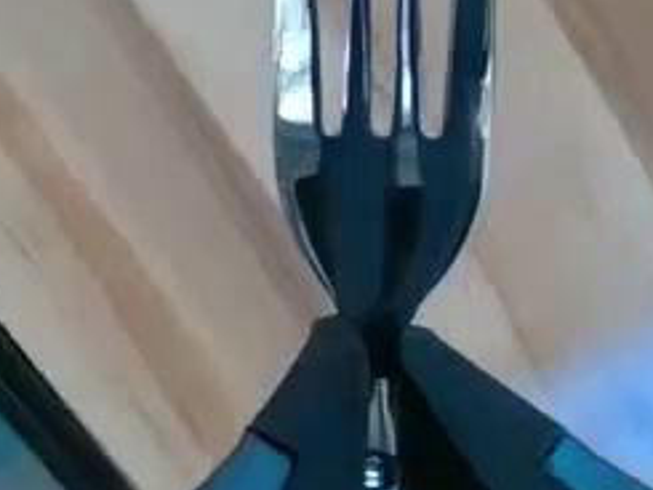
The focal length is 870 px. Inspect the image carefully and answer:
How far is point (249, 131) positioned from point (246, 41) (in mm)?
24

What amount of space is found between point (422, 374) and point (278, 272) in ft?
0.517

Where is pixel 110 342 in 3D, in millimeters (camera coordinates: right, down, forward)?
(-64, 29, 259)

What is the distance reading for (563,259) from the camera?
233mm

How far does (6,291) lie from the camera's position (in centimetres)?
25.7

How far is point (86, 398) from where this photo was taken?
26.7 centimetres

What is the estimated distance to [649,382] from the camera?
9.54 inches

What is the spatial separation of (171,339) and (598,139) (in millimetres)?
132

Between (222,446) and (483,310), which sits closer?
(483,310)

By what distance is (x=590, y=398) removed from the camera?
247 millimetres

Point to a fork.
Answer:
(382, 206)

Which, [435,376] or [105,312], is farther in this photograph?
[105,312]

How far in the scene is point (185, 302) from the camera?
0.825ft

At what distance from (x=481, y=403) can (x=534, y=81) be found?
0.495ft

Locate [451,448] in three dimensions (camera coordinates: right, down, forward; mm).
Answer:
(11, 17, 74)

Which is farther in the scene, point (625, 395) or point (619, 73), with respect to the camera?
point (625, 395)

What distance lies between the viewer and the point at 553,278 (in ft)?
0.773

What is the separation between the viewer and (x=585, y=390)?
0.246 m
